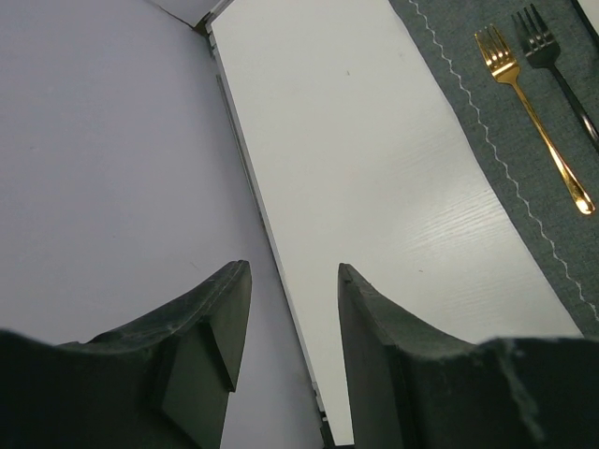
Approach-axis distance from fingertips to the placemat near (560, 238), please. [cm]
13.2 cm ahead.
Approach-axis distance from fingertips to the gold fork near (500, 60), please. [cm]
29.5 cm ahead.
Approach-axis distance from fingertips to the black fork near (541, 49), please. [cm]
28.2 cm ahead.
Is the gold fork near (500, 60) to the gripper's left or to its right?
Going by the photo, right.
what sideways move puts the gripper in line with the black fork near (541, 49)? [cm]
Best guess: 23.5 cm to the right.
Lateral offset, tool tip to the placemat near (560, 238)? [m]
My estimate is 0.249 m to the right.
